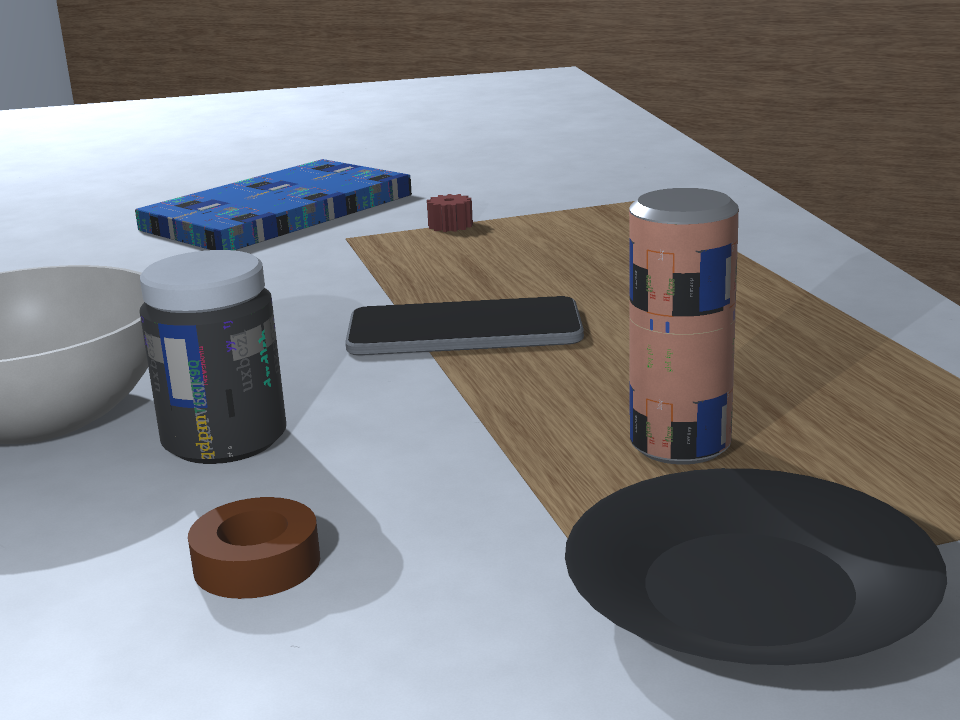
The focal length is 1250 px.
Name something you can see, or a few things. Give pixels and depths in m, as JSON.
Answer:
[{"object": "jar", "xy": [212, 355], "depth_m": 0.640}, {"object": "can", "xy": [682, 323], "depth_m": 0.608}]

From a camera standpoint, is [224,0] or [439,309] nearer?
[439,309]

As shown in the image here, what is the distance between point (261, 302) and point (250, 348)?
25 millimetres

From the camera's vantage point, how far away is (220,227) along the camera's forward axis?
1031 mm

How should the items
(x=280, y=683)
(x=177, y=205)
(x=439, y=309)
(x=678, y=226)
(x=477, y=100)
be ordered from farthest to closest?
1. (x=477, y=100)
2. (x=177, y=205)
3. (x=439, y=309)
4. (x=678, y=226)
5. (x=280, y=683)

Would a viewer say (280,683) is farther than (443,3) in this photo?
No

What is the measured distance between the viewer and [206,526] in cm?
56.8

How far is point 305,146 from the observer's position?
4.603ft

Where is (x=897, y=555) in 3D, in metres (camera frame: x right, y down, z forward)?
(0.176, 0.082, 0.525)

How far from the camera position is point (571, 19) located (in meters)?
3.531

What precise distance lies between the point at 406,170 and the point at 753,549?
0.795m

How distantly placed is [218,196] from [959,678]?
2.701ft

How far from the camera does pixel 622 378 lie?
0.748 meters

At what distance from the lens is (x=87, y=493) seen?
0.645 m

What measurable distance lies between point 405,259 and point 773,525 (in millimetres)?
490

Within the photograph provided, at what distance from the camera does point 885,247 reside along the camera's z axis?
11.122 feet

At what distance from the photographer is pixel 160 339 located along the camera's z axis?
0.642m

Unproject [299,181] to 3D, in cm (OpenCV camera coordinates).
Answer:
(-16.9, -16.7, 116.6)
